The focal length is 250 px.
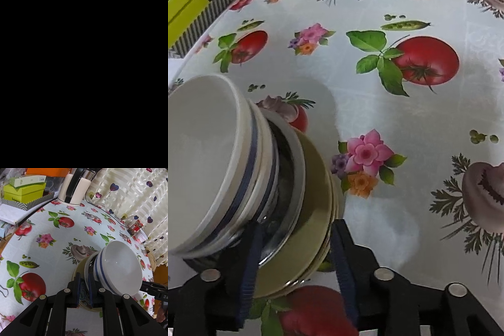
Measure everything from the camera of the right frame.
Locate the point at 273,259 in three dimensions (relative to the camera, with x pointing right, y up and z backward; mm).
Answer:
(-41, -64, -161)

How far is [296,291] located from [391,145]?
0.455 ft

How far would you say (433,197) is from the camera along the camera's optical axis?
175 millimetres

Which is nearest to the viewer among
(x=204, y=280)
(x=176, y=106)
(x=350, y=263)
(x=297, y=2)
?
(x=204, y=280)

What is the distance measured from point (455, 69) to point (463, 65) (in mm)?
11

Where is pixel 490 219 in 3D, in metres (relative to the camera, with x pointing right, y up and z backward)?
(0.115, -0.037, -0.155)

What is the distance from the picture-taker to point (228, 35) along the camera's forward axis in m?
0.351

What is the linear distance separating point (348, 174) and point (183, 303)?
0.524ft

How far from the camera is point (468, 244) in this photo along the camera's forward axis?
0.508 feet

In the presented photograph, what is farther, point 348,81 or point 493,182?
point 348,81

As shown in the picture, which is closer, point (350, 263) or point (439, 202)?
point (350, 263)

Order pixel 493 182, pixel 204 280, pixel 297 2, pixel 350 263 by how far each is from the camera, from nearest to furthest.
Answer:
pixel 204 280
pixel 350 263
pixel 493 182
pixel 297 2

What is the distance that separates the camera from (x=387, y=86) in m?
0.220

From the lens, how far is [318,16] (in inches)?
11.38

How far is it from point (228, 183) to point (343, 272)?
59 millimetres

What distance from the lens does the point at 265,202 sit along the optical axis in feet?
0.407

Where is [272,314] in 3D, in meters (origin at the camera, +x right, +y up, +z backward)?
(-0.047, -0.122, -0.177)

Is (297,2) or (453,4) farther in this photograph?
(297,2)

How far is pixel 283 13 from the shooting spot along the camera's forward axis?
31.9 centimetres

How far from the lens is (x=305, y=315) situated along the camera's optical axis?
0.170 meters

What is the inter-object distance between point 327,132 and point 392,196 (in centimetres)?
8.2

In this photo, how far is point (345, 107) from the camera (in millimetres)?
225
